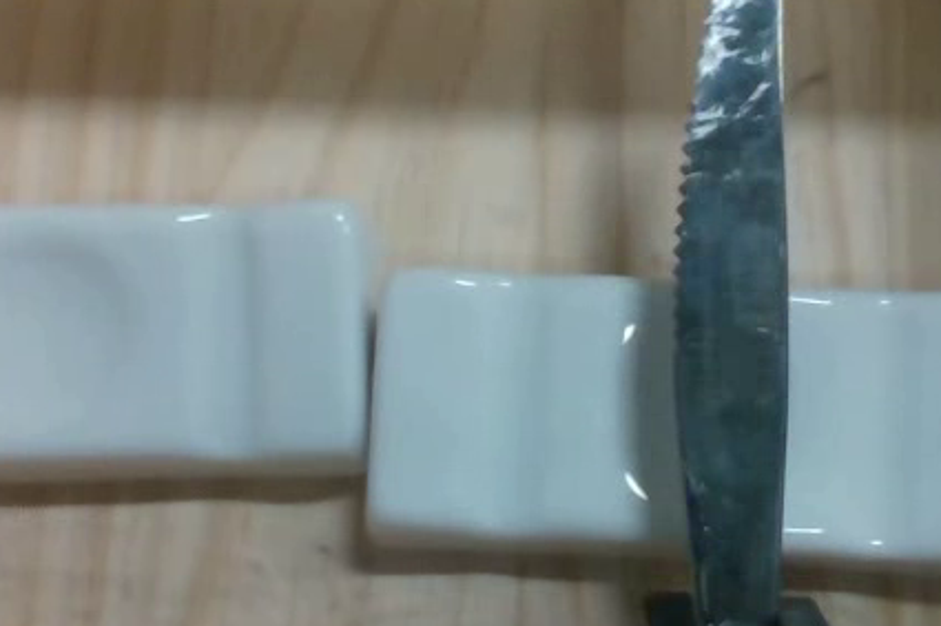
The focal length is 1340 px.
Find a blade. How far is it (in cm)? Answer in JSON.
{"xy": [733, 255], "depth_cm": 17.9}
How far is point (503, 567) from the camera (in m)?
0.22
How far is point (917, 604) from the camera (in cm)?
22.1
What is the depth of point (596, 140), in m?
0.24
